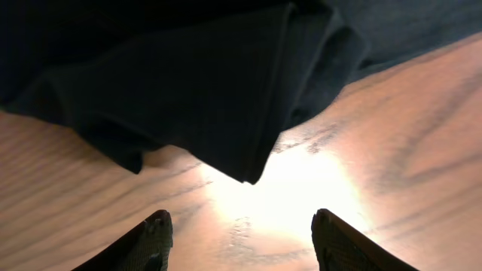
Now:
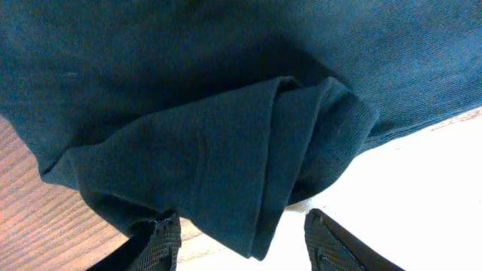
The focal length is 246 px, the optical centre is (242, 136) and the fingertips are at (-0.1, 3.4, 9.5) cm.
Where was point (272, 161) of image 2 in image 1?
[278, 87]
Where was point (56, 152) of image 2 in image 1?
[24, 73]
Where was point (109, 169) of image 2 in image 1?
[106, 90]
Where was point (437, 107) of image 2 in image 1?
[406, 48]
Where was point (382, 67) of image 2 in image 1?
[370, 7]
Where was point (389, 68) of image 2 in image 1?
[375, 9]
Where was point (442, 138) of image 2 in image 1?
[405, 78]
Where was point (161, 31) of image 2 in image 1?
out of view
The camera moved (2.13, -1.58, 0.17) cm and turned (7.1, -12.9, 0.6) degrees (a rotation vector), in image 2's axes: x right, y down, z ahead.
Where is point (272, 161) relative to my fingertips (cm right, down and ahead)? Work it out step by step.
In image 1: (278, 87)
Lens distortion: small
With the camera's turn undone = (278, 87) rotated by (-7.1, 12.9, -0.6) degrees = (336, 116)
Parallax in x = 336 - 272 = 64 px
Pixels from centre = 336 - 242 = 94 px
Depth = (focal length * move right - pixels from centre * move ahead) / parallax = (246 * 2.13 - 94 * 0.17) / 64 = (523.98 - 15.98) / 64 = 508 / 64 = 7.9 cm
Right of the camera = (x - centre x) * depth / focal length = (272 - 242) * 7.9 / 246 = 1.0 cm
Down from the camera = (y - centre y) * depth / focal length = (161 - 136) * 7.9 / 246 = 0.8 cm
Offset = (right, down, depth) - fingertips = (1.0, 0.8, 7.9) - (-0.1, 3.4, 9.5) = (1.1, -2.6, -1.6) cm
Is that point where the fingertips would close? no
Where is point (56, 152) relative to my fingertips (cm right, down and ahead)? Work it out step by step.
In image 1: (24, 73)
Lens distortion: small
With the camera's turn undone = (24, 73) rotated by (-7.1, 12.9, -0.6) degrees = (110, 113)
Parallax in x = 110 - 56 = 54 px
Pixels from centre = 110 - 242 = -132 px
Depth = (focal length * move right - pixels from centre * move ahead) / parallax = (246 * 2.13 - (-132) * 0.17) / 54 = (523.98 - (-22.44)) / 54 = 546.42 / 54 = 10.1 cm
Right of the camera ~ -7.8 cm
Down from the camera ~ 0.7 cm
Offset = (right, down, depth) - fingertips = (-7.8, 0.7, 10.1) - (-0.1, 3.4, 9.5) = (-7.7, -2.7, 0.6) cm
Is that point where the fingertips would close? no
